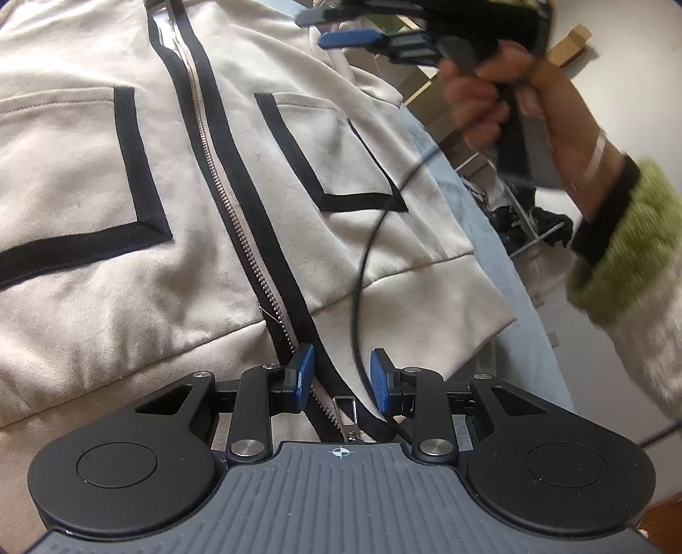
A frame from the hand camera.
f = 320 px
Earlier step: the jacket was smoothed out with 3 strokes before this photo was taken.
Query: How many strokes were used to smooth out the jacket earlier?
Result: The jacket was smoothed out with 3 strokes.
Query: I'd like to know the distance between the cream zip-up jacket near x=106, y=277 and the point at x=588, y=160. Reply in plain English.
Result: About 26.8 cm apart.
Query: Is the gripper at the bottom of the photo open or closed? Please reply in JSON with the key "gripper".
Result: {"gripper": "open"}
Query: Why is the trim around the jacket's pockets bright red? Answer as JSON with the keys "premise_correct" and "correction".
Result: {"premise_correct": false, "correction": "The trim around the pockets is black, not bright red."}
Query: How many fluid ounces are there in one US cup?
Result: There are 8 US fluid ounces in one US cup.
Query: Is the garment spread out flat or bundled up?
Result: The garment is spread out flat.
